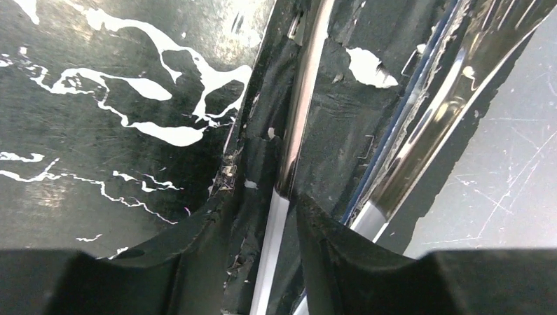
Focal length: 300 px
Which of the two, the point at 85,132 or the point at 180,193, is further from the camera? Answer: The point at 180,193
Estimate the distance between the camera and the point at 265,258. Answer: 159 millimetres
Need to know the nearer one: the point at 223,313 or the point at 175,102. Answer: The point at 175,102
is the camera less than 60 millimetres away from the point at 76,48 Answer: No
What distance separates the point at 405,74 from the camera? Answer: 146 millimetres
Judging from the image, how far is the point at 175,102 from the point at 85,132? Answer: 34 millimetres
